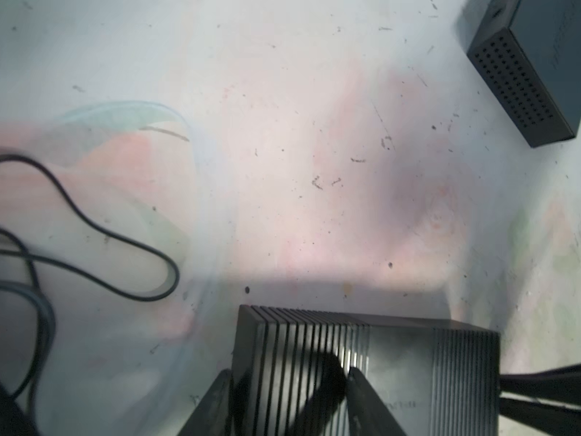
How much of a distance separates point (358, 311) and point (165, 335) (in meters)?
0.10

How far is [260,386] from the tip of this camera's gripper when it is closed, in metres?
0.02

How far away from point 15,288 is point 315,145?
0.435 ft

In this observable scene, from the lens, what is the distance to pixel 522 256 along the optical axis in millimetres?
197

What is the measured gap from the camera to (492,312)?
0.573 ft

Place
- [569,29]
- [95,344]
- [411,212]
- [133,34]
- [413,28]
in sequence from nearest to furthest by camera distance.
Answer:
[95,344] < [133,34] < [411,212] < [413,28] < [569,29]

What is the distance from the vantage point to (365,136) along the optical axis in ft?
0.49

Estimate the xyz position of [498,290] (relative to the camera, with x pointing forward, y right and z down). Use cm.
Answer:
(18.0, 15.6, 5.1)

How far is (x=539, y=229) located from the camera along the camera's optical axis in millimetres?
210

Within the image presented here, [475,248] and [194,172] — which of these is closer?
[194,172]

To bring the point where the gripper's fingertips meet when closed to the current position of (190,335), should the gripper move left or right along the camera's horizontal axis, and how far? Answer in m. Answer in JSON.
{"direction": "left", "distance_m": 0.040}

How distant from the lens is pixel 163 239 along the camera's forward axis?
0.10 metres

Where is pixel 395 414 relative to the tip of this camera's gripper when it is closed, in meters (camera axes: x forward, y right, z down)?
(0.007, 0.046, 0.018)

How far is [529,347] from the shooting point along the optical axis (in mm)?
188

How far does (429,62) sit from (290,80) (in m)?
0.11

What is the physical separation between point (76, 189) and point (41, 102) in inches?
1.24

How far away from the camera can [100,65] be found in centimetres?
10.1

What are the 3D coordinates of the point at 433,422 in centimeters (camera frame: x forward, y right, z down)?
(10.4, 6.5, 8.6)

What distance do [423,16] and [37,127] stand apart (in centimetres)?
22.7

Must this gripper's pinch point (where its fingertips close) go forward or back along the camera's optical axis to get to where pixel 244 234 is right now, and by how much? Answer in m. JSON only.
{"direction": "forward", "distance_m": 0.024}

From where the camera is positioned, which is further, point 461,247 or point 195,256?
point 461,247

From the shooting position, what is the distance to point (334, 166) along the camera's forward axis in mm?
137

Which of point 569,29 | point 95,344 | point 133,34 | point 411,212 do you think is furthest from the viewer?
point 569,29

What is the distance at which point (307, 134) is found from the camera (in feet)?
0.44

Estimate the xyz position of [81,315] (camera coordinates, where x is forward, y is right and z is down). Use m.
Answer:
(0.086, -0.077, 0.033)

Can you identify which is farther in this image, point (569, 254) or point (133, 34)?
point (569, 254)

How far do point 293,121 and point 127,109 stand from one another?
7.4 cm
